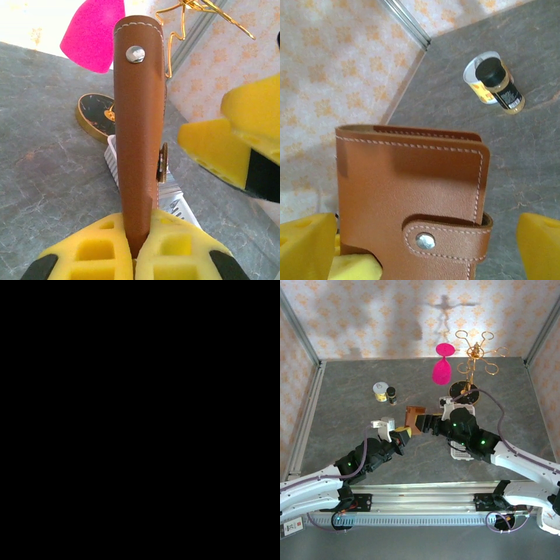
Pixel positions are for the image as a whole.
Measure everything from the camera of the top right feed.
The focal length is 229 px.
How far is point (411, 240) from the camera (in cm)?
11.7
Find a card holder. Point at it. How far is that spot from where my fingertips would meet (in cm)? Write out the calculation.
Where the fingertips would meet: pixel (427, 224), depth ≈ 9.3 cm
Card holder: pixel (412, 186), depth ≈ 11.0 cm
Ahead = object depth - fingertip depth = 11.0 - 9.3 = 1.7 cm
Right of the fingertips ≈ -0.7 cm
Down from the fingertips ≈ -1.2 cm
Straight-line distance = √(ahead² + right² + down²) = √(1.7² + (-0.7)² + (-1.2)²) = 2.2 cm
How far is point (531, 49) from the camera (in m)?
0.444
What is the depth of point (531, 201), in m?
0.305
